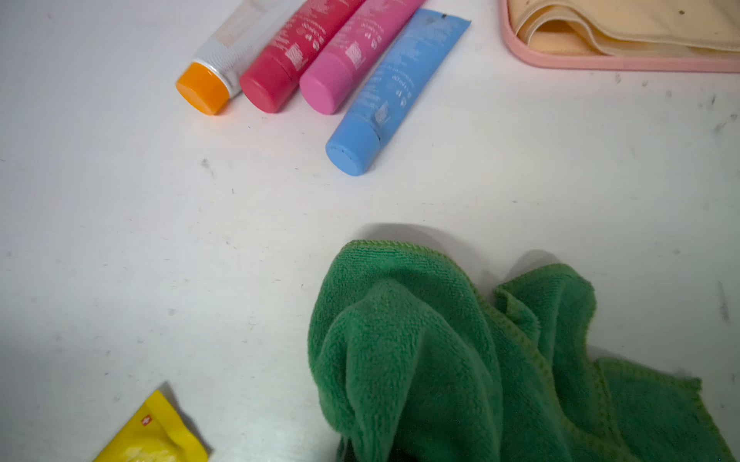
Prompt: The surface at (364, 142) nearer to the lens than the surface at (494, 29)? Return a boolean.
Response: True

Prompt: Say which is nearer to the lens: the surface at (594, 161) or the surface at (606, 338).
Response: The surface at (606, 338).

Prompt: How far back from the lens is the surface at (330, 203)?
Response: 16.5 cm.

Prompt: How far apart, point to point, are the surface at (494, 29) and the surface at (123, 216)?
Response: 29.2 cm.

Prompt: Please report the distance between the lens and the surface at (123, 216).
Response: 17.0 cm.

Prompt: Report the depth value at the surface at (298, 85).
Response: 18.4 cm.

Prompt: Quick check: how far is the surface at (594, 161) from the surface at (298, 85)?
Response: 20.3 cm.

